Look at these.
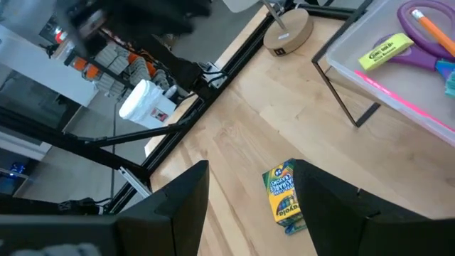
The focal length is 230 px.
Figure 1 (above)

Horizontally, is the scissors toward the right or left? right
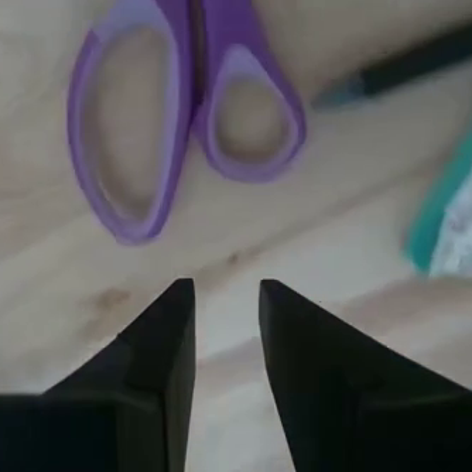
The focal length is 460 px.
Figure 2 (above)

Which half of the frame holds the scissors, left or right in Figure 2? left
